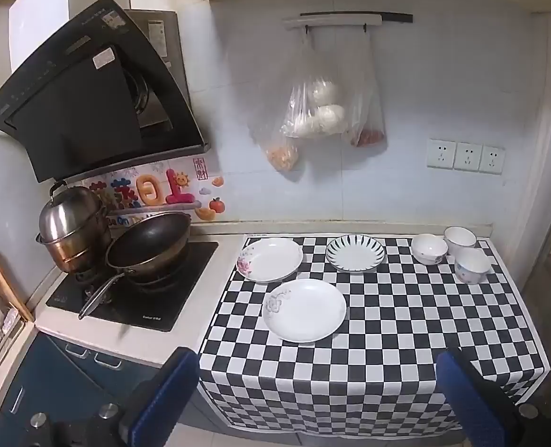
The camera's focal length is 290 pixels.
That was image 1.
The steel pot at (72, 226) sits 0.841 metres from the camera.
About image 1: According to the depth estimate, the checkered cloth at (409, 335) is 0.584 metres from the camera.
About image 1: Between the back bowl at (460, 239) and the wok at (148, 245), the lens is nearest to the back bowl.
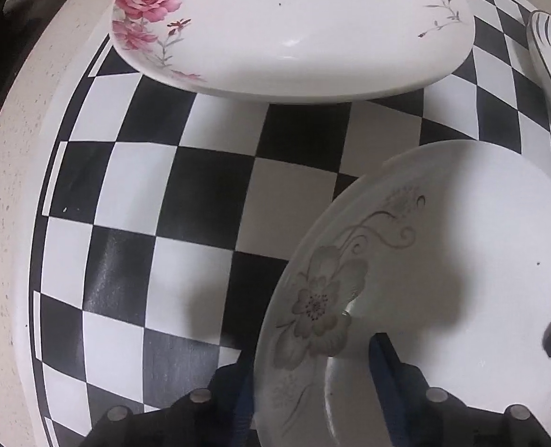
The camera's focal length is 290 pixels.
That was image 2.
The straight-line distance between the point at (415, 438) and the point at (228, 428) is 0.050 metres.
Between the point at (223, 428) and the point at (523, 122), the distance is 0.243 metres.
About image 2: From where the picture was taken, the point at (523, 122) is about 0.142 metres away.
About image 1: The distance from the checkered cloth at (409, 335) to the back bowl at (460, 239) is 0.389 metres.
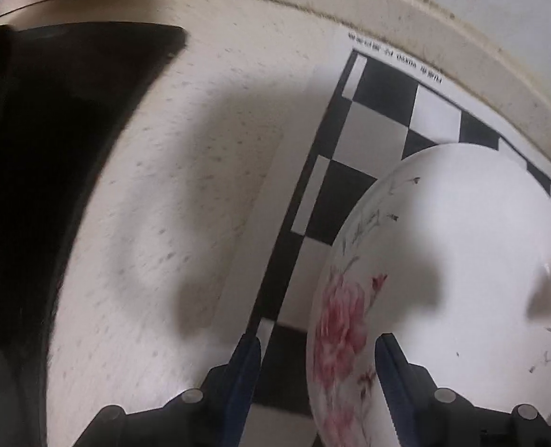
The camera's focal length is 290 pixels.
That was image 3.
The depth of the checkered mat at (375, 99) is 0.166 metres.
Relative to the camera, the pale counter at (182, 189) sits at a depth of 0.145 metres.
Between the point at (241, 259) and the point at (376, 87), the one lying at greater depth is the point at (376, 87).
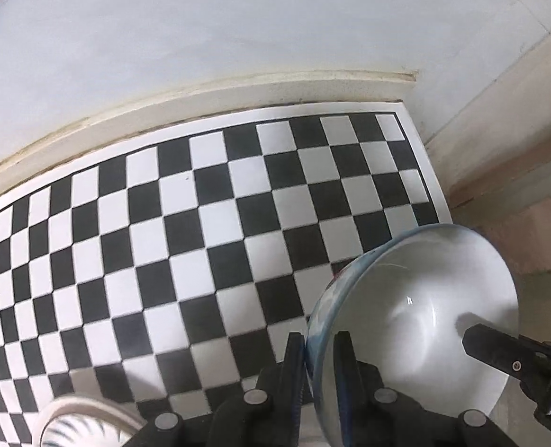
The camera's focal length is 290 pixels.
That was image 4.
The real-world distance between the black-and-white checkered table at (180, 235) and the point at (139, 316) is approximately 0.090 metres.
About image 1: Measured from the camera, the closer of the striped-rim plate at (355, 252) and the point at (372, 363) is the point at (372, 363).
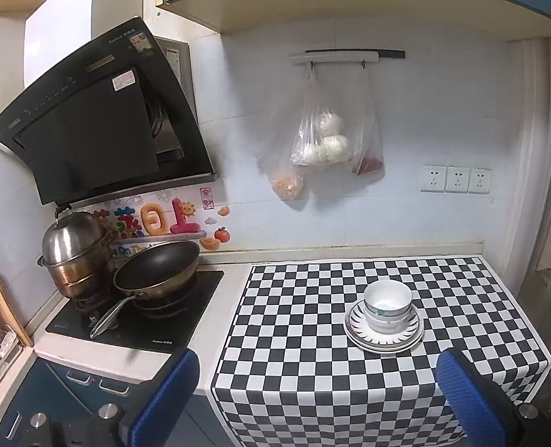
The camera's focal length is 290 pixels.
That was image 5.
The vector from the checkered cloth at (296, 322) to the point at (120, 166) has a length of 0.681 metres.
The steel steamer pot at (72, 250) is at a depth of 0.829 metres.
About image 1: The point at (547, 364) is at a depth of 0.399 metres.
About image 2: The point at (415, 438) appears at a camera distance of 0.052 metres.
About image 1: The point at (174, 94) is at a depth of 0.688 metres.
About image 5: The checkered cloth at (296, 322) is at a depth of 0.749 metres.
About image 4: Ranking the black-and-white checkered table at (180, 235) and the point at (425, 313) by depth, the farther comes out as the black-and-white checkered table at (180, 235).
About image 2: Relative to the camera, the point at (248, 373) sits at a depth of 0.087 metres.
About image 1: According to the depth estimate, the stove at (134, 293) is 0.856 metres from the camera.
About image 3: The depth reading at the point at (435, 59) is 0.173 metres.
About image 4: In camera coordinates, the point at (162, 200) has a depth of 0.292 metres.
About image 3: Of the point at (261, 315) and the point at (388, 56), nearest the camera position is the point at (261, 315).
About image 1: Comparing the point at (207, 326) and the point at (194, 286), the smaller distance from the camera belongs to the point at (207, 326).
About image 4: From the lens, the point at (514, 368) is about 0.092 metres away.
